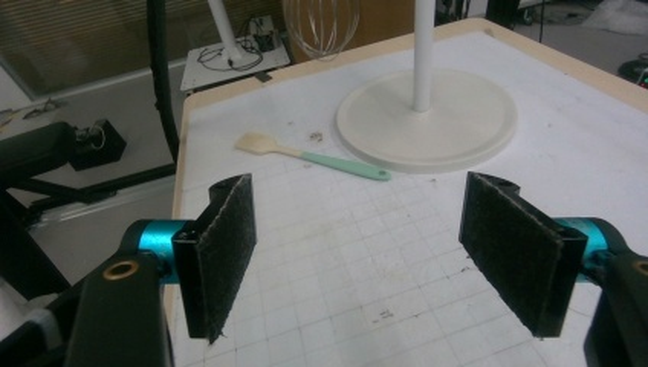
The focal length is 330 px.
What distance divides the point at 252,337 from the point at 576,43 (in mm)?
2299

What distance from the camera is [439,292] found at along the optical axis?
24.5 cm

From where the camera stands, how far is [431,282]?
25.2 cm

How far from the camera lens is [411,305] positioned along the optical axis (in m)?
0.242

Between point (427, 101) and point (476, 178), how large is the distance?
0.313 metres

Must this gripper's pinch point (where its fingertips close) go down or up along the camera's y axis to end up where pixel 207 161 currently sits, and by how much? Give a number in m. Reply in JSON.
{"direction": "up", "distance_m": 0.033}

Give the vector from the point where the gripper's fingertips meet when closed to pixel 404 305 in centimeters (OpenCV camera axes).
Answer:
(5.0, 8.4, 13.1)

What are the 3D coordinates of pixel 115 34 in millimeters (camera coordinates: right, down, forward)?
(-1462, -1033, 2301)

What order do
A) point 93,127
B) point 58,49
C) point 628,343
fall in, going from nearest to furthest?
point 628,343, point 93,127, point 58,49

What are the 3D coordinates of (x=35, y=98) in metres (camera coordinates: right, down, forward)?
(-2.105, -0.609, 2.402)

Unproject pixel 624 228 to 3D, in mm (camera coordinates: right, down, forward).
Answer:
(235, 36, 258)

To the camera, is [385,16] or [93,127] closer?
[93,127]

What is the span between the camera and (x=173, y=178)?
4.777 ft

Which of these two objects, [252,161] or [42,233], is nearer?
[252,161]

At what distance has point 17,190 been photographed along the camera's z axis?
1494mm

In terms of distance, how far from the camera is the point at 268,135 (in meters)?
0.438

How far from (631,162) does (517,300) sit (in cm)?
32.9

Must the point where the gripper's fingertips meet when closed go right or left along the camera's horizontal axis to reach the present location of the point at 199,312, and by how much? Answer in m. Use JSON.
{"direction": "left", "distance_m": 0.036}

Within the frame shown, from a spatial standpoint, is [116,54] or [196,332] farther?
[116,54]

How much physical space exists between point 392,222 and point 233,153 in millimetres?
226

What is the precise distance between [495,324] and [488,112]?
244 millimetres

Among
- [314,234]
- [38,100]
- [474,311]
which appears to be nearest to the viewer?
[474,311]

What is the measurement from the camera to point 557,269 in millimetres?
69

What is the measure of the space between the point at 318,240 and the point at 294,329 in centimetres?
8.0

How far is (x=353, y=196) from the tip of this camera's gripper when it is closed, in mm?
220

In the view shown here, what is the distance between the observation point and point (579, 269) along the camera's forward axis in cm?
7.0

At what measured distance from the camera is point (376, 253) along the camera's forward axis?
28.0 centimetres
